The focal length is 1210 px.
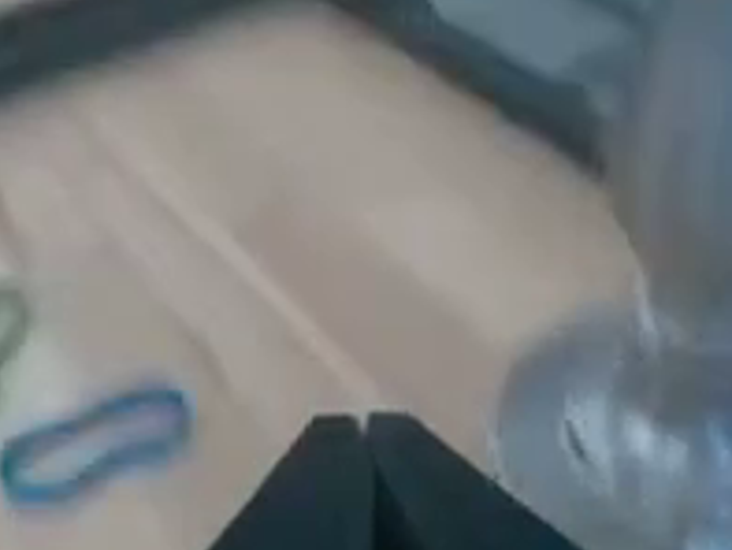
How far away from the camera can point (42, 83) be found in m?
0.670

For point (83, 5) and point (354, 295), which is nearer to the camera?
point (354, 295)

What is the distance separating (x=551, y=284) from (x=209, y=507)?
16.8 cm

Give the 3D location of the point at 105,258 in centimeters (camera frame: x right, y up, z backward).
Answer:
(-11.7, 0.7, -53.1)

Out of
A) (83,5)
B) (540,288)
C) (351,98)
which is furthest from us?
(83,5)

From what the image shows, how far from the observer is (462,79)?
2.036ft

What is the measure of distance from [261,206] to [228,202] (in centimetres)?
1.6

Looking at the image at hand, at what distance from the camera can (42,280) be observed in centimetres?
52.1

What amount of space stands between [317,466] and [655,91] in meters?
0.222

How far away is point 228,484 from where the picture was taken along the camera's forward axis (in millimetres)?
418

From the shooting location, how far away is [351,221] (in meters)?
0.538

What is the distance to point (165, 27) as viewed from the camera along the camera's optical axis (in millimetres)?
704

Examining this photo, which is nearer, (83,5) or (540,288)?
(540,288)

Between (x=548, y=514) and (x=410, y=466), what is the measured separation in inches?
10.80

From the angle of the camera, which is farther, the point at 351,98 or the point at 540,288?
the point at 351,98

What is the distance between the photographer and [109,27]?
68.5cm

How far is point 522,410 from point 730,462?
0.223ft

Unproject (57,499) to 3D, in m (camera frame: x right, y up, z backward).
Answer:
(-0.110, -0.079, -0.417)

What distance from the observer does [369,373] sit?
0.458 meters

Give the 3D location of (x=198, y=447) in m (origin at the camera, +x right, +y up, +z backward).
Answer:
(-0.061, -0.062, -0.432)

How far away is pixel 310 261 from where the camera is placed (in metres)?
0.518

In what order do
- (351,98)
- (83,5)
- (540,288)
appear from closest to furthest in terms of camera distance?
(540,288), (351,98), (83,5)

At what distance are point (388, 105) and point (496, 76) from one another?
5.5cm
